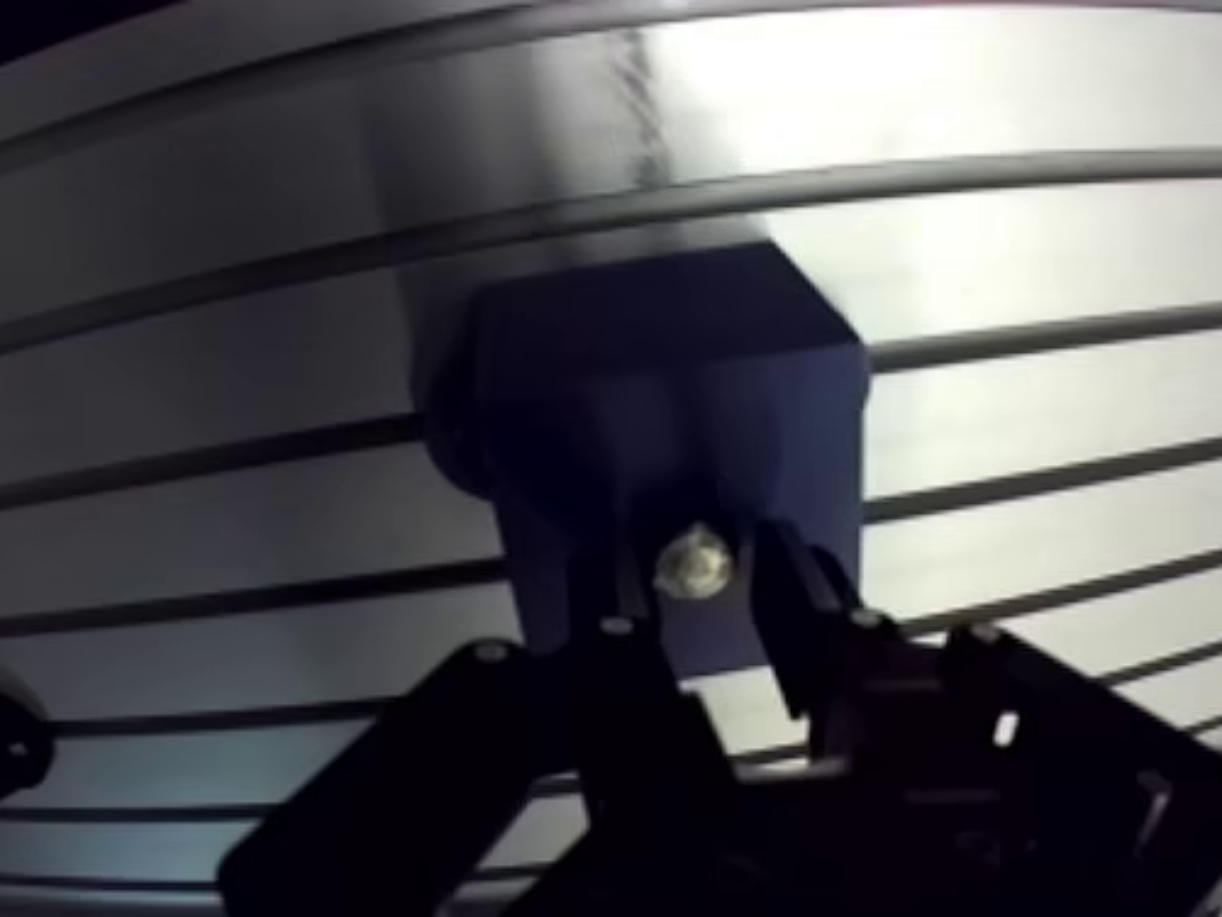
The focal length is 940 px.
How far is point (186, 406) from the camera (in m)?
0.248
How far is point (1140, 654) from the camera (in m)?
0.303
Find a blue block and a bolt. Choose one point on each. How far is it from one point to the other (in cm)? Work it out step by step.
Blue block: pixel (654, 391), depth ~ 17.3 cm
Bolt: pixel (696, 567), depth ~ 18.0 cm
Offset across the image ~ 3.5 cm
Depth offset = 18.0 - 17.3 = 0.7 cm
Total distance = sqrt(offset across the image**2 + depth offset**2) = sqrt(3.5**2 + 0.7**2) = 3.6 cm
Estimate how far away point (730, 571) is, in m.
0.182
